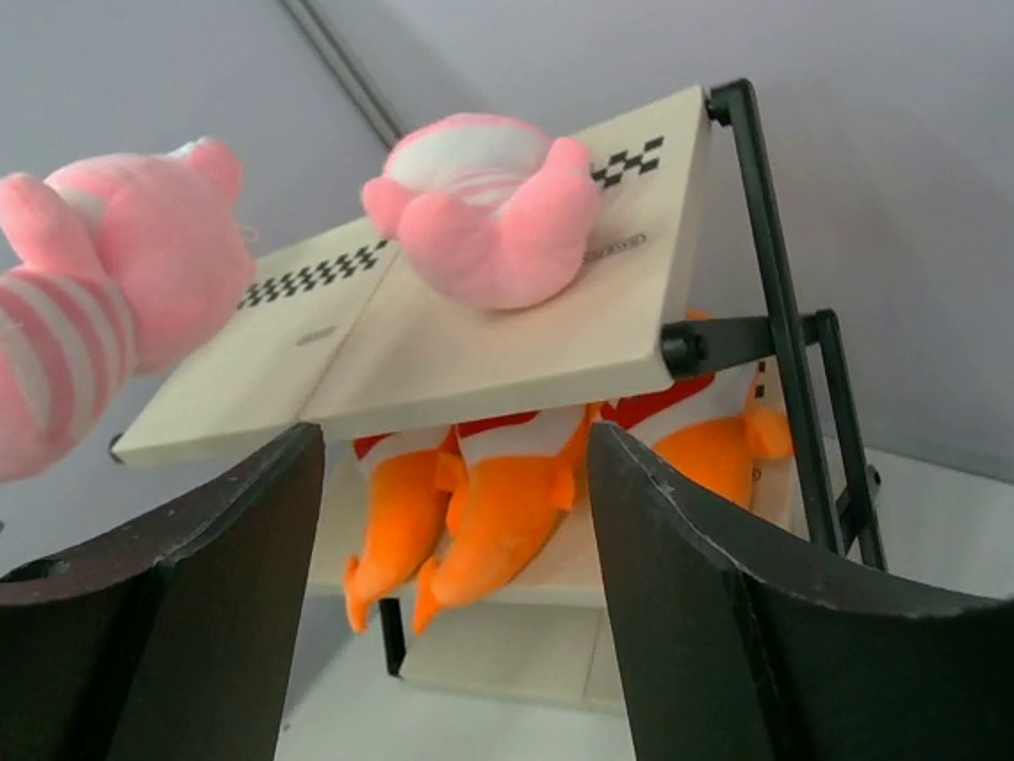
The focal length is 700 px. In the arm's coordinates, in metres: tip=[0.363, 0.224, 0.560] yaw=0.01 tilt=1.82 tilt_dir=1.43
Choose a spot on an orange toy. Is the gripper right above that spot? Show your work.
Orange toy: pixel (410, 466)
Spot straight below the gripper: (642, 681)
Offset right in the picture: about -0.182 m
Offset up in the picture: about 0.305 m
Picture right, in the arm's axes = (cos(yaw), sin(yaw)) = (cos(0.01), sin(0.01)) = (1.000, 0.010)
Picture up, in the arm's axes = (-sin(yaw), cos(yaw)) = (-0.010, 1.000)
Move = offset right * picture right + offset up * picture up = -0.182 * (1.000, 0.010) + 0.305 * (-0.010, 1.000) = (-0.185, 0.303) m
Goal = tip + move = (0.363, 0.224) + (-0.185, 0.303) = (0.178, 0.527) m
Length of the move = sqrt((-0.185)^2 + 0.303^2) = 0.355 m
Lined up (within 0.02 m)? 0.355 >= 0.02, so no
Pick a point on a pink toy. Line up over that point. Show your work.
Pink toy: pixel (485, 200)
Spot straight below the gripper: (642, 681)
Offset right in the picture: about -0.006 m
Offset up in the picture: about 0.218 m
Picture right, in the arm's axes = (cos(yaw), sin(yaw)) = (cos(0.01), sin(0.01)) = (1.000, 0.010)
Picture up, in the arm's axes = (-sin(yaw), cos(yaw)) = (-0.010, 1.000)
Move = offset right * picture right + offset up * picture up = -0.006 * (1.000, 0.010) + 0.218 * (-0.010, 1.000) = (-0.008, 0.218) m
Goal = tip + move = (0.363, 0.224) + (-0.008, 0.218) = (0.355, 0.442) m
Length of the move = sqrt((-0.008)^2 + 0.218^2) = 0.218 m
Lined up before moving (within 0.02 m)? 0.218 >= 0.02, so no
